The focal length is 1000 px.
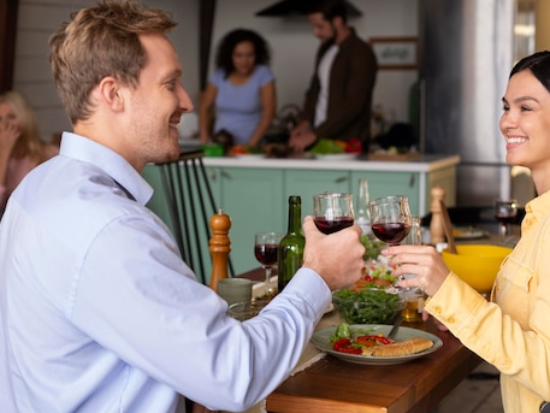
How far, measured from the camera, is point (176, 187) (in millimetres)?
6131

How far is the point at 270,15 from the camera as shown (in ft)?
30.7

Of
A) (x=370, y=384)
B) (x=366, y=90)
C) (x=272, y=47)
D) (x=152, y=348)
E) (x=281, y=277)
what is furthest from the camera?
(x=272, y=47)

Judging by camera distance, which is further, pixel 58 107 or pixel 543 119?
pixel 58 107

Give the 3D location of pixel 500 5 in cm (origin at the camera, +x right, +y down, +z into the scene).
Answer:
(152, -136, 682)

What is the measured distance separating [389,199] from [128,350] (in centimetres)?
82

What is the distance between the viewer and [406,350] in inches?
80.6

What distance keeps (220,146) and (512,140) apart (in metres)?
4.48

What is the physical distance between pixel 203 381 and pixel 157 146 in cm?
47

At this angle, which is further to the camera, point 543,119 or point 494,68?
point 494,68

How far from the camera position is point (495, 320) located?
1.79m

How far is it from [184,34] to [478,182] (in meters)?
3.40

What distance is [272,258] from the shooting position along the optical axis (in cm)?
260

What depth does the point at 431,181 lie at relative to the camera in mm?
5896

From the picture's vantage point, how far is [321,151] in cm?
612

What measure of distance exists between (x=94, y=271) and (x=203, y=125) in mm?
5651

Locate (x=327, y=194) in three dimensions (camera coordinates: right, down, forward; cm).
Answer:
(12, -3, 220)

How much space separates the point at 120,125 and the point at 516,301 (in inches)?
32.8

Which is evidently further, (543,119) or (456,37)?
(456,37)

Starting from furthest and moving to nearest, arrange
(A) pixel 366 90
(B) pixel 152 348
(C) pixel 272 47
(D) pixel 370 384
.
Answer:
(C) pixel 272 47 > (A) pixel 366 90 > (D) pixel 370 384 > (B) pixel 152 348

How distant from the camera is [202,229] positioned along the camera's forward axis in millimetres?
6409

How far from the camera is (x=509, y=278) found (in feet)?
6.53

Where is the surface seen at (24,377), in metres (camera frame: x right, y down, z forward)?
(-0.41, 0.28, 1.65)
